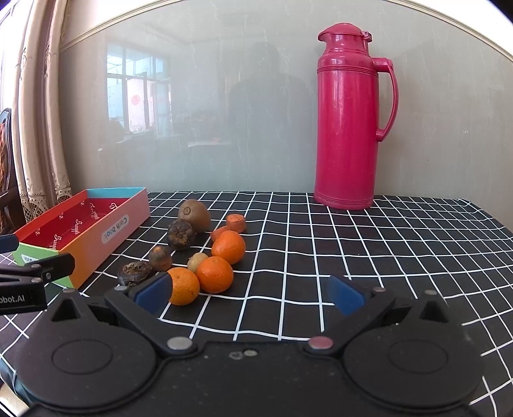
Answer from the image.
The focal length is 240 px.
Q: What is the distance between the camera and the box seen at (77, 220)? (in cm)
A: Estimated at 41.8cm.
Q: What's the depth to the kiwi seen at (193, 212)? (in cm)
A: About 35.0cm from the camera.
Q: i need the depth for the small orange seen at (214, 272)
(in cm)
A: 24.4cm, roughly.
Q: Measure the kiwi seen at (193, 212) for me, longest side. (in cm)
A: I'd guess 5.6cm.
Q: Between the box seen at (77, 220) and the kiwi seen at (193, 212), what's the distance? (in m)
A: approx 0.299m
